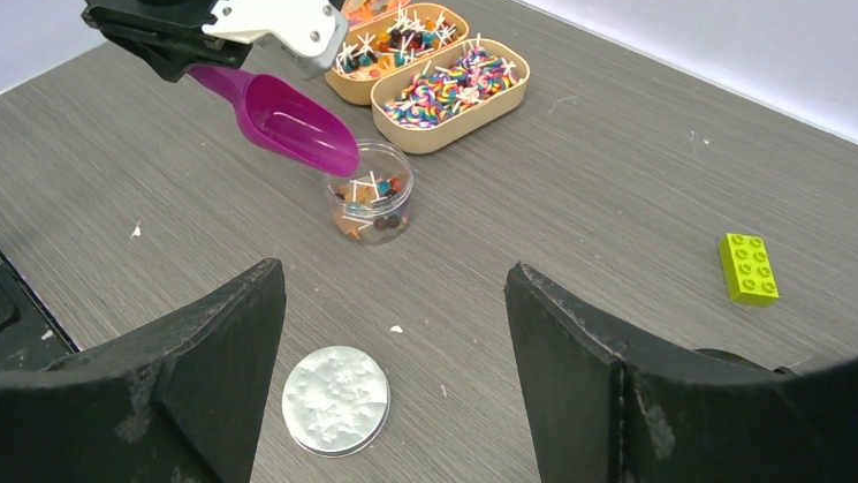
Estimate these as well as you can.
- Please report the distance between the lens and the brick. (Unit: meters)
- 0.441 metres
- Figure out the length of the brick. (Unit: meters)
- 0.067 metres
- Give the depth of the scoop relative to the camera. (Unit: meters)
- 0.433 metres
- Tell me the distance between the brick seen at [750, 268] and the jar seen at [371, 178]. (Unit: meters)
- 0.355 metres
